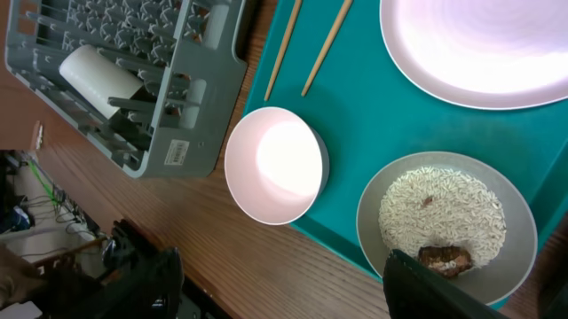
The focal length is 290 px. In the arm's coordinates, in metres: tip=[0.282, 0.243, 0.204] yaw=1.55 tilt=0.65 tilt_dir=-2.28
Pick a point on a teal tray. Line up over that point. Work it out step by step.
Teal tray: at (379, 120)
Where the gripper would land: (390, 190)
Gap right in the image ≈ -0.013 m
Gap up in the image ≈ 0.066 m
Image right, in the arm's axes = (cos(yaw), sin(yaw)) = (cos(1.55), sin(1.55)) = (0.021, 1.000)
Image up, in the arm's axes = (-sin(yaw), cos(yaw)) = (-1.000, 0.021)
Move = gap right · image right + gap up · image up = -0.013 · (0.021, 1.000) + 0.066 · (-1.000, 0.021) = (-0.066, -0.012) m
Goal = tip + move = (0.282, 0.243) + (-0.066, -0.012) = (0.216, 0.231) m
Distance to move = √((-0.066)² + (-0.012)²) = 0.067 m
Lined up to begin with (within 0.02 m)? 0.067 ≥ 0.02, so no
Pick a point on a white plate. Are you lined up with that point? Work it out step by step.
White plate: at (477, 50)
Where the gripper would land: (390, 190)
Gap right in the image ≈ 0.066 m
Gap up in the image ≈ 0.120 m
Image right, in the arm's axes = (cos(yaw), sin(yaw)) = (cos(1.55), sin(1.55)) = (0.021, 1.000)
Image up, in the arm's axes = (-sin(yaw), cos(yaw)) = (-1.000, 0.021)
Move = gap right · image right + gap up · image up = 0.066 · (0.021, 1.000) + 0.120 · (-1.000, 0.021) = (-0.119, 0.069) m
Goal = tip + move = (0.282, 0.243) + (-0.119, 0.069) = (0.163, 0.312) m
Distance to move = √((-0.119)² + 0.069²) = 0.138 m
Lined up (within 0.02 m)? 0.138 ≥ 0.02, so no
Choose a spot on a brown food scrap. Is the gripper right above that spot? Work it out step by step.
Brown food scrap: at (446, 260)
Where the gripper would land: (390, 190)
Gap right in the image ≈ 0.048 m
Gap up in the image ≈ -0.050 m
Image right, in the arm's axes = (cos(yaw), sin(yaw)) = (cos(1.55), sin(1.55)) = (0.021, 1.000)
Image up, in the arm's axes = (-sin(yaw), cos(yaw)) = (-1.000, 0.021)
Move = gap right · image right + gap up · image up = 0.048 · (0.021, 1.000) + (-0.050) · (-1.000, 0.021) = (0.051, 0.047) m
Goal = tip + move = (0.282, 0.243) + (0.051, 0.047) = (0.333, 0.290) m
Distance to move = √(0.051² + 0.047²) = 0.069 m
Lined up (within 0.02 m)? 0.069 ≥ 0.02, so no
